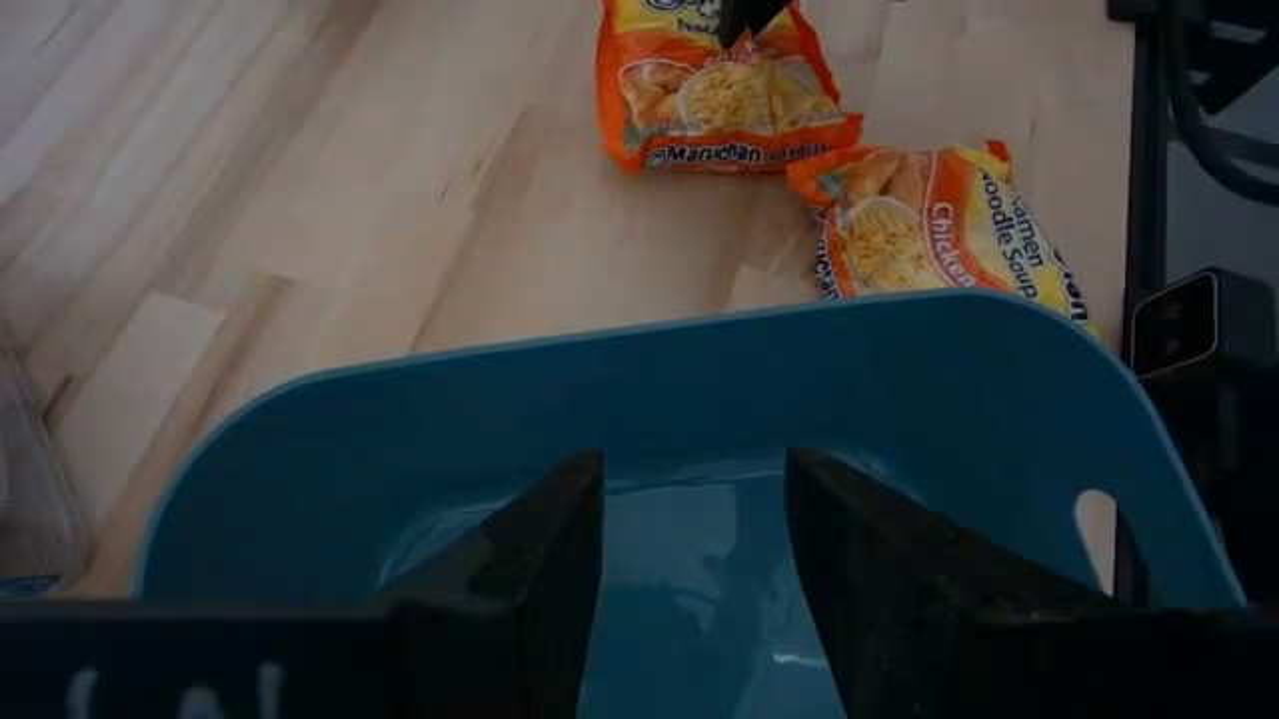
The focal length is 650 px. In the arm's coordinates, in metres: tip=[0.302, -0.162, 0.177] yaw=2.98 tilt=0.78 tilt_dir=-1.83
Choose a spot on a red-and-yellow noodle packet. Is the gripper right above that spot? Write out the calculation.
Red-and-yellow noodle packet: at (712, 108)
Going straight down, the gripper lands at: (629, 588)
Gap right in the image ≈ 0.038 m
Gap up in the image ≈ 0.226 m
Image right, in the arm's axes = (cos(yaw), sin(yaw)) = (cos(2.98), sin(2.98)) = (-0.987, 0.161)
Image up, in the arm's axes = (-sin(yaw), cos(yaw)) = (-0.161, -0.987)
Move = gap right * image right + gap up * image up = 0.038 * (-0.987, 0.161) + 0.226 * (-0.161, -0.987) = (-0.074, -0.217) m
Target = tip + move = (0.302, -0.162) + (-0.074, -0.217) = (0.228, -0.379) m
Length of the move = sqrt((-0.074)^2 + (-0.217)^2) = 0.229 m
Lined up (within 0.02 m)? 0.229 >= 0.02, so no
